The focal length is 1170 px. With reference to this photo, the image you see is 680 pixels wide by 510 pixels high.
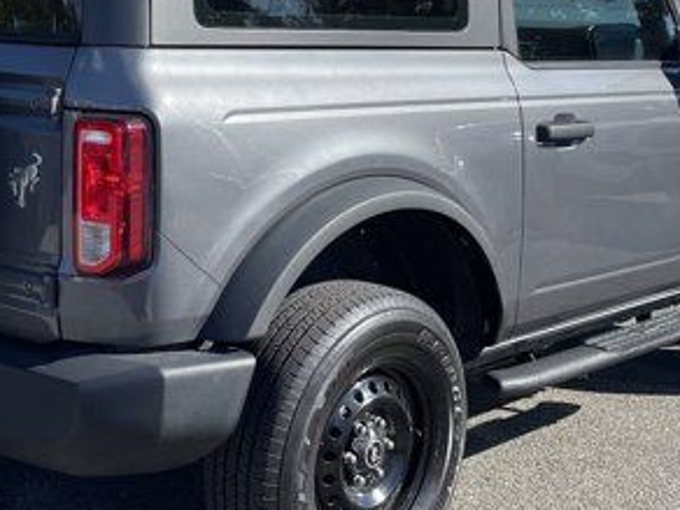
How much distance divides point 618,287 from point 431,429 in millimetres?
1124

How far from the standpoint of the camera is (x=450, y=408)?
3319mm

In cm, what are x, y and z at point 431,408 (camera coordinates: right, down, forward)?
(25, 42, 331)

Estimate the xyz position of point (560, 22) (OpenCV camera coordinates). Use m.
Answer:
(0.72, -0.77, 3.84)

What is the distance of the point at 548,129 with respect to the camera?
142 inches

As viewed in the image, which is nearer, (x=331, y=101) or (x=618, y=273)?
(x=331, y=101)

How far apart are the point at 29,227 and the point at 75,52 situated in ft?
1.38

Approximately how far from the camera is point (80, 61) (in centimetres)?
261

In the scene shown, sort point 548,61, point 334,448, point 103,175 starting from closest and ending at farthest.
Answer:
point 103,175
point 334,448
point 548,61

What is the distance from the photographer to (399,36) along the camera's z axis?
328 centimetres

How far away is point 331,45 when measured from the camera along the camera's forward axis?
3077 millimetres

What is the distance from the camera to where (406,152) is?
314 centimetres

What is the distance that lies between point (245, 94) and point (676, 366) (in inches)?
130

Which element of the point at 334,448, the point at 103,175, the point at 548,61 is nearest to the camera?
the point at 103,175

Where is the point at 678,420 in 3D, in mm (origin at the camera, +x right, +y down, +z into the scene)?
(1307, 632, 4675)

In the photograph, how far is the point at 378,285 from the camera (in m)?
3.30

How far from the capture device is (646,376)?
5.27 m

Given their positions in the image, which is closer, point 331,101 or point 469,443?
point 331,101

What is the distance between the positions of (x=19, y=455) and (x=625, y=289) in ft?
7.49

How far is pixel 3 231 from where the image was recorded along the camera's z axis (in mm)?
2754

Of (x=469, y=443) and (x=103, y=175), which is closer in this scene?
(x=103, y=175)

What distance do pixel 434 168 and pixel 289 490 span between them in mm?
950

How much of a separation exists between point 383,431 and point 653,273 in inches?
58.8
